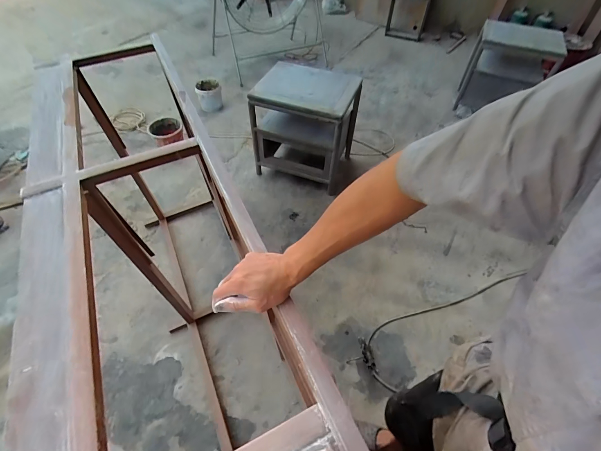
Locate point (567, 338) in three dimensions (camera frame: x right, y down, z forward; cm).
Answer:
(18.5, 7.9, 21.5)

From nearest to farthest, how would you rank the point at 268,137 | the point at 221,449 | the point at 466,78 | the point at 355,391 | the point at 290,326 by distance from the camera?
the point at 290,326, the point at 221,449, the point at 355,391, the point at 268,137, the point at 466,78

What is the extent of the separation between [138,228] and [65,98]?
90.3cm

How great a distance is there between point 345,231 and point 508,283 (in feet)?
4.650

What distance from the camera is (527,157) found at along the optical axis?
0.789 ft

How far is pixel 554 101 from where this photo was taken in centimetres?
22.6

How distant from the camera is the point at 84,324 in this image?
1.625 feet

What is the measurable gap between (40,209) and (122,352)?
2.756 feet

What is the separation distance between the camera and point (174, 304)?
1.113 m

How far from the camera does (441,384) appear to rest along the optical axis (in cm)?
52.1

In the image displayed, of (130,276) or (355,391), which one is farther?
(130,276)

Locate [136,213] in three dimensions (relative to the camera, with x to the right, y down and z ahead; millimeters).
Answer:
(-902, -64, 1703)

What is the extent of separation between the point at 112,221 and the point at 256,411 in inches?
33.14

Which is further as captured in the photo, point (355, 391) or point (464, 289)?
point (464, 289)

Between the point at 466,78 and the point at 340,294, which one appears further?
the point at 466,78

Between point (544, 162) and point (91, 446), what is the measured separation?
578mm

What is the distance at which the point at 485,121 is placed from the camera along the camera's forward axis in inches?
11.26

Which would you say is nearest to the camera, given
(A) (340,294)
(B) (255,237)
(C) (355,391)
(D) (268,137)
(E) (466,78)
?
(B) (255,237)

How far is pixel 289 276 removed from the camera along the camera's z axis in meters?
0.462

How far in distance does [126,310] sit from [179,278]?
25.6cm

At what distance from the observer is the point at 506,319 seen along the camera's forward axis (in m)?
0.349

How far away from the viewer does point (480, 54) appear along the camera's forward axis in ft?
5.994

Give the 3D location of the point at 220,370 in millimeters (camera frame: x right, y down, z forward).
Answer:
(-314, 573, 1219)
